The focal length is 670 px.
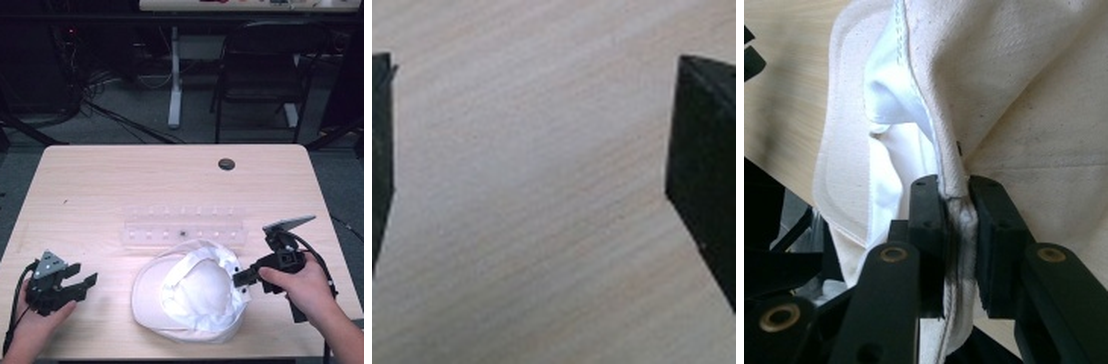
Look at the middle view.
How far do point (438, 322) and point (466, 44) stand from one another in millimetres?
70

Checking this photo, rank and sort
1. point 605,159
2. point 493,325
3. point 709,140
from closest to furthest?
point 709,140
point 493,325
point 605,159

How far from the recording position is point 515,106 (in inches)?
6.43

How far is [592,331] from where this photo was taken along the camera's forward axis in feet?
0.471

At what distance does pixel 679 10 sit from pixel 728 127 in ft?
0.341

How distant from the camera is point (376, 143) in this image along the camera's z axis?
9.3 cm

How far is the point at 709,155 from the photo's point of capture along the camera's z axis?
3.83 inches

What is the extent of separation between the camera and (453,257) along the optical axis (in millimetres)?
144

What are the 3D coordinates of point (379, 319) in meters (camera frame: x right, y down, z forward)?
(-0.036, 0.028, 0.136)

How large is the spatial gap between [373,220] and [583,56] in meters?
0.096

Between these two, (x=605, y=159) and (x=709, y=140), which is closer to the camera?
(x=709, y=140)

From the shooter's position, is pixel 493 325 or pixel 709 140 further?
pixel 493 325

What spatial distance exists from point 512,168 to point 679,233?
0.040 meters

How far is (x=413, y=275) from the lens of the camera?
141 mm

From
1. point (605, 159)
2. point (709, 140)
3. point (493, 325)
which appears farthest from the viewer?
point (605, 159)

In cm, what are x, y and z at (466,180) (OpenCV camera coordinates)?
(-2.0, 0.0, 15.2)

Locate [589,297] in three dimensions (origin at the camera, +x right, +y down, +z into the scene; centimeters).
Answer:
(0.7, 2.4, 14.6)

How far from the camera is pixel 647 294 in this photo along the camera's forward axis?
0.489ft

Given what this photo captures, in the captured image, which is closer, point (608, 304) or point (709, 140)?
point (709, 140)

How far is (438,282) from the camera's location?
0.465 feet

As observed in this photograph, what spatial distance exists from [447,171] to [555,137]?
2.8 centimetres

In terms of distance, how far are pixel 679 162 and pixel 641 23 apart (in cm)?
8.3

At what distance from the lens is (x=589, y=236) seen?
0.501 feet
